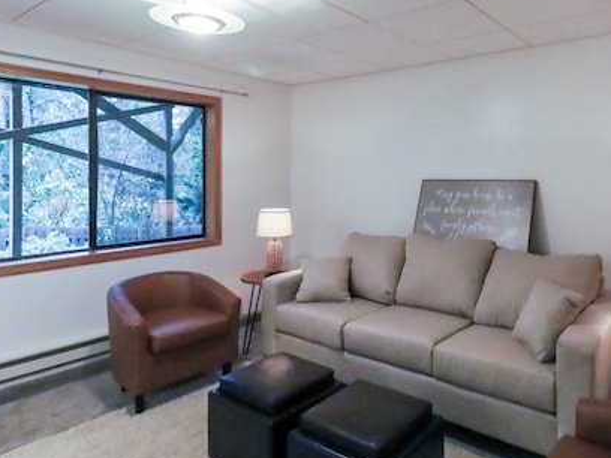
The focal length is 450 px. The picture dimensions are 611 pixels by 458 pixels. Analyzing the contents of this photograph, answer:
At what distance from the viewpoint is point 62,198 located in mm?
3671

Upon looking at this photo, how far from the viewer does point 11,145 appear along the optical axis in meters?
3.42

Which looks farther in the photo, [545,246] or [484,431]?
[545,246]

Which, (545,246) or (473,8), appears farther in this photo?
(545,246)

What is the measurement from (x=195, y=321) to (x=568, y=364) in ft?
7.59

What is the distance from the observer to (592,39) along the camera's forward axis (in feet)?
8.92

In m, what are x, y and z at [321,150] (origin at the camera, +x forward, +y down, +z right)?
(4.57, -0.81, 0.18)

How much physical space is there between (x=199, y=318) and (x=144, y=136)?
1717 millimetres

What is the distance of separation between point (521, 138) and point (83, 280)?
3430 millimetres

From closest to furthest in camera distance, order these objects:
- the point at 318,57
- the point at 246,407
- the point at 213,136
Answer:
the point at 246,407 < the point at 318,57 < the point at 213,136

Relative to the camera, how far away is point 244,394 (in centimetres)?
228

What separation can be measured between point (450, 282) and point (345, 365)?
0.90 m

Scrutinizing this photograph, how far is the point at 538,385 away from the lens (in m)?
2.11

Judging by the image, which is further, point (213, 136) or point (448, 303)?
point (213, 136)

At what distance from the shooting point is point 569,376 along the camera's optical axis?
201cm

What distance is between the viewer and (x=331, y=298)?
3.37 metres

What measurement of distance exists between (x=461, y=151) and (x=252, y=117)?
6.92 ft

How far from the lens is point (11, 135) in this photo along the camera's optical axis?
3.42 m

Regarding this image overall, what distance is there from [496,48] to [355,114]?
1476 millimetres

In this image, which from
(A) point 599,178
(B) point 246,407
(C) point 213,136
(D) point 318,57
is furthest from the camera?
(C) point 213,136

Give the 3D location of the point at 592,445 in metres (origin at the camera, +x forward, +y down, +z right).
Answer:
(1.62, 0.82, 1.08)

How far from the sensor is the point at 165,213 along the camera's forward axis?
13.9 ft

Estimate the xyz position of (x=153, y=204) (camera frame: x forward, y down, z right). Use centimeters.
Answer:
(415, -23, -129)
